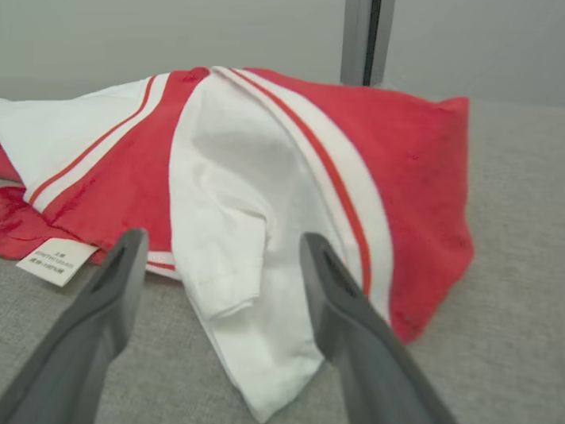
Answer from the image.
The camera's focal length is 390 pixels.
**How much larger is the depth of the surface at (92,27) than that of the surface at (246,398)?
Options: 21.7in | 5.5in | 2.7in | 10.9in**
21.7in

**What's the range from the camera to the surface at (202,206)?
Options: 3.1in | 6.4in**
6.4in

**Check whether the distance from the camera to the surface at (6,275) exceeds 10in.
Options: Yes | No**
No

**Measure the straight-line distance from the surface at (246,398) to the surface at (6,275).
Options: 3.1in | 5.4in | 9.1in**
5.4in

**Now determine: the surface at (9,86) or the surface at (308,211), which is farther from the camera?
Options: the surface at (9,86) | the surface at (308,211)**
the surface at (9,86)

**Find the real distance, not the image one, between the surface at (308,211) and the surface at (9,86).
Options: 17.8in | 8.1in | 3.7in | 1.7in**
17.8in

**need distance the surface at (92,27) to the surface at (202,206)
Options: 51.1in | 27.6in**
27.6in

